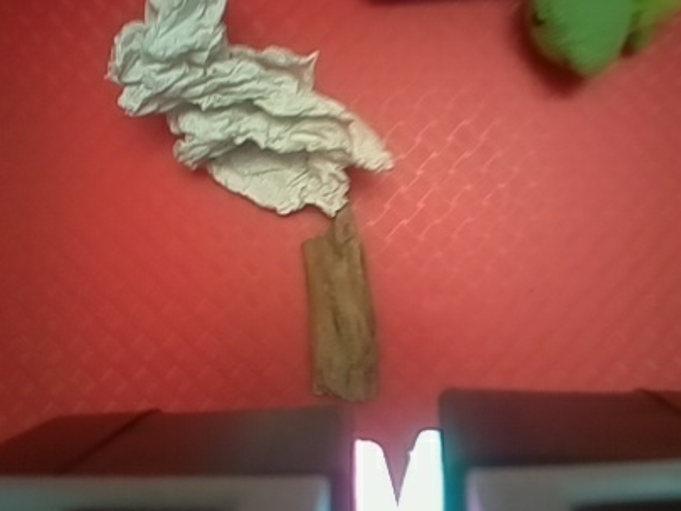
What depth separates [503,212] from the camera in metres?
0.19

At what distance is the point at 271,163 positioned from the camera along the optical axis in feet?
0.62

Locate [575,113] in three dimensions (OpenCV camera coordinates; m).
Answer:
(0.084, -0.051, 0.190)

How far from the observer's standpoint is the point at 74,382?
0.662 feet

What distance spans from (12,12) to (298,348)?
15.9cm

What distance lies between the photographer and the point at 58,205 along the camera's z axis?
19.9 centimetres

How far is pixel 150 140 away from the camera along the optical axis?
19.6cm

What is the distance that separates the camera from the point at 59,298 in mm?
200

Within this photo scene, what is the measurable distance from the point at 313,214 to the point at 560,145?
0.299 ft

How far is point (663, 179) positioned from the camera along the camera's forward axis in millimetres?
191

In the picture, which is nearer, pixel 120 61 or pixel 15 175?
pixel 120 61

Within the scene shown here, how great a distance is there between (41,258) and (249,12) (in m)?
0.11

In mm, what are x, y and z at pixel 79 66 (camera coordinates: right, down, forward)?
(-93, -67, 196)

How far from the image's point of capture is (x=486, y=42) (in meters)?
0.19

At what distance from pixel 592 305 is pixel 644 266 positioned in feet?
0.08

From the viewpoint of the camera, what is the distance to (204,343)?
0.20 meters

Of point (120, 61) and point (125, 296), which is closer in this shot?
point (120, 61)

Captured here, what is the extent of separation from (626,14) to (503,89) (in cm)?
4.6

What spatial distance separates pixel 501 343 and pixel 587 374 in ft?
0.11

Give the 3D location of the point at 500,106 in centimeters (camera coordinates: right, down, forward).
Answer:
(5.6, -5.3, 19.1)
